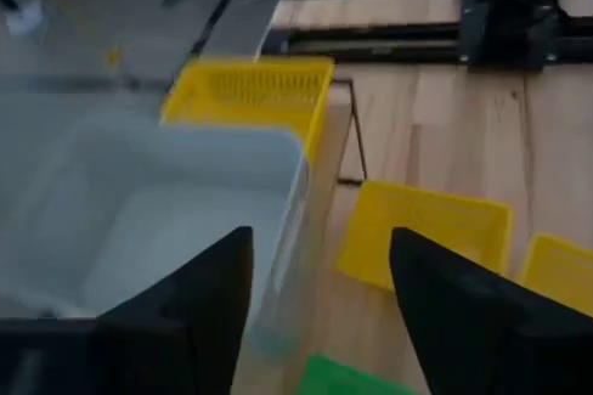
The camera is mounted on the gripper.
Moving forward 600 millimetres, would the gripper's fingertips stop short of the yellow basket at pixel <467, 224>?
=> no
Someone wants to drag the green basket at pixel <323, 372> to the yellow basket at pixel <467, 224>. Do they drag it right or left in the picture?
=> right
With the green basket at pixel <323, 372> as the fixed target, is the yellow basket at pixel <467, 224> moved down or up in the image?
=> down
fingertips past the green basket at pixel <323, 372> after moving the gripper 300 millimetres forward?
=> yes
